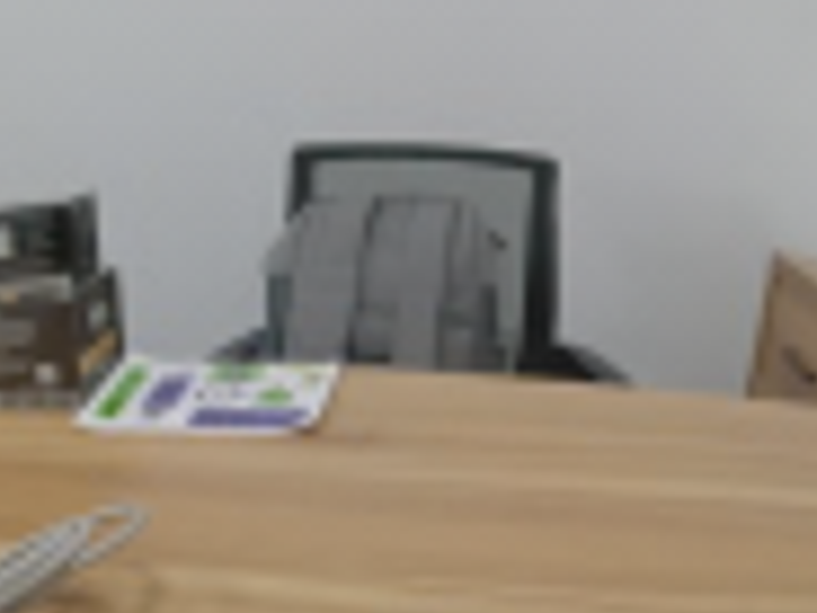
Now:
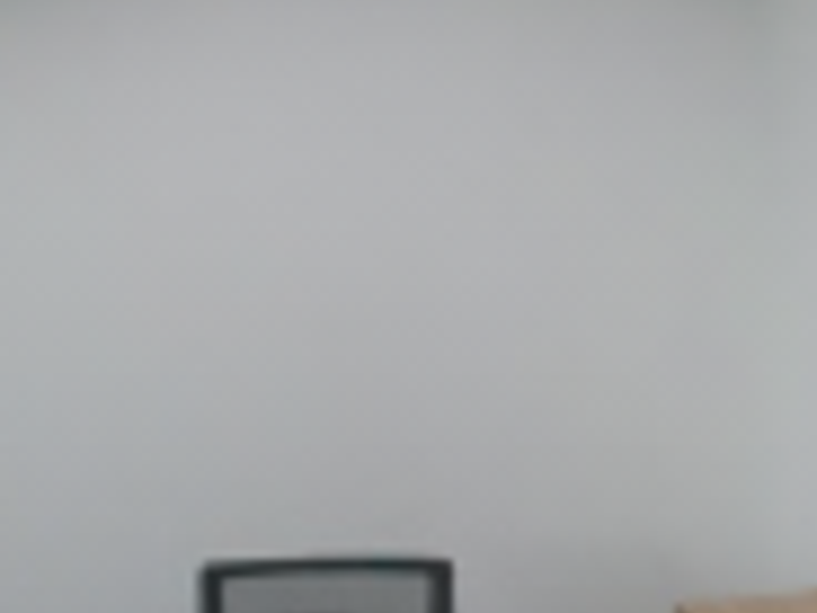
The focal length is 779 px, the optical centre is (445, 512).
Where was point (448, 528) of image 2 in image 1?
[552, 146]
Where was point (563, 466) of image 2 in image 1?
[669, 107]
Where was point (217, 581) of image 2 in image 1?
[307, 163]
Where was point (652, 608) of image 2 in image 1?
[743, 266]
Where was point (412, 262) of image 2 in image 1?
out of view
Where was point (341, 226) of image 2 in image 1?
out of view
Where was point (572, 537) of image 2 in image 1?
[671, 179]
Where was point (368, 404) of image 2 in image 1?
[472, 22]
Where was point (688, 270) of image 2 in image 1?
out of view
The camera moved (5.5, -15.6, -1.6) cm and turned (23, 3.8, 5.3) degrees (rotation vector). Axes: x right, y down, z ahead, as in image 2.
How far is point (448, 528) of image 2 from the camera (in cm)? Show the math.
Same point in image 1: (552, 146)
Lens distortion: too large to triangulate
Estimated depth ≈ 172.9 cm
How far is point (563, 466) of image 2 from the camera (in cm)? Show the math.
Same point in image 1: (669, 107)
Lens distortion: too large to triangulate
Estimated depth ≈ 173.7 cm
